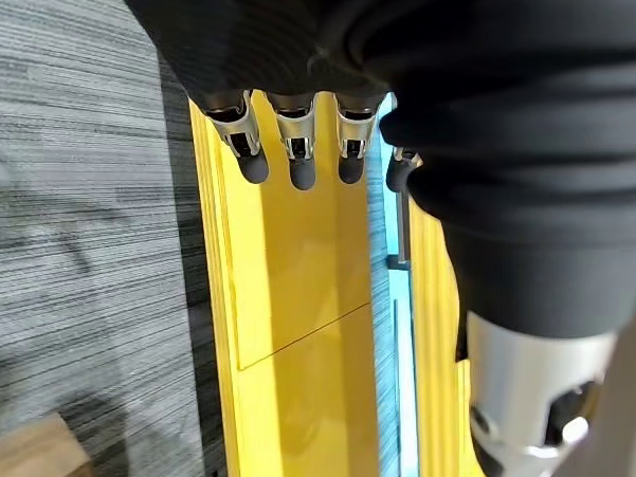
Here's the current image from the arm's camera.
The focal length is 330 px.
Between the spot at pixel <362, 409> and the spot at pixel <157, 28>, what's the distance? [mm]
873
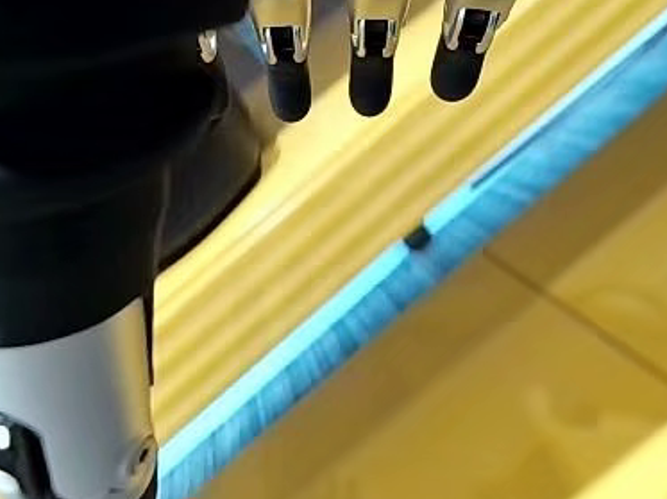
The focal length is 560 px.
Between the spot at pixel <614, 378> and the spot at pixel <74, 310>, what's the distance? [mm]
494
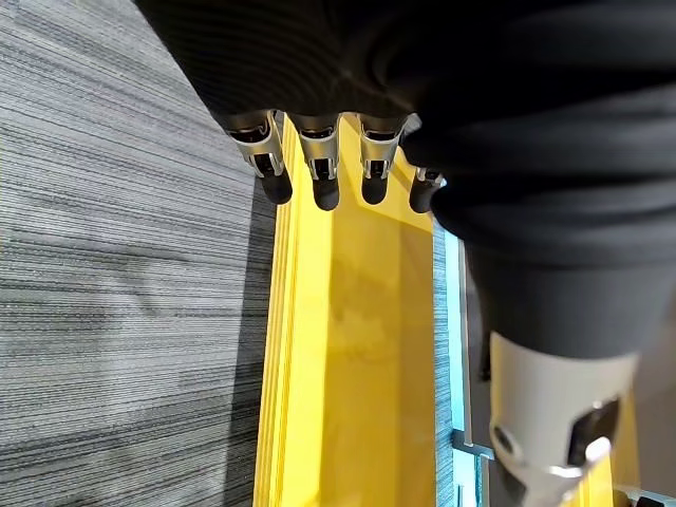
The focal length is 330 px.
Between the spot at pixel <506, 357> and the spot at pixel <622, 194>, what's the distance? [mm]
36
